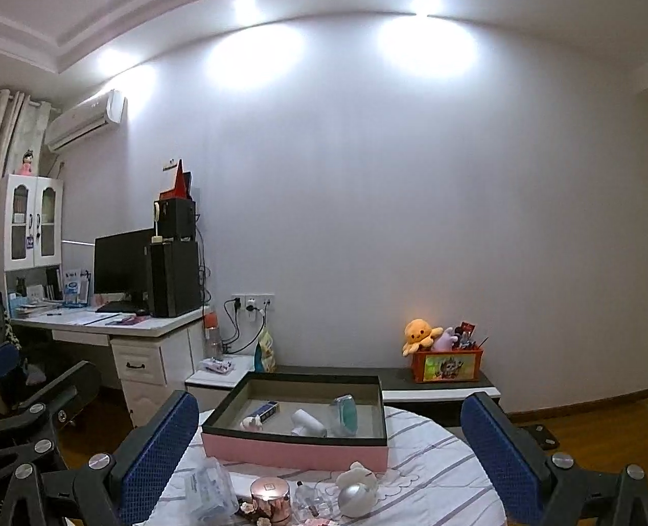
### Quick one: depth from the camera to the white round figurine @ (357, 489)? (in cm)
The depth is 28.3 cm.

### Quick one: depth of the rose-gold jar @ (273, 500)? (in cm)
The depth is 26.2 cm.

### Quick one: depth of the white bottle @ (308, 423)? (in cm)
The depth is 42.4 cm.

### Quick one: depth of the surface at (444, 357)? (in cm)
The depth is 130.6 cm.

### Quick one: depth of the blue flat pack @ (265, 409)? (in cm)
The depth is 52.5 cm.

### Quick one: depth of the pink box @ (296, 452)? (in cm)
The depth is 37.5 cm.

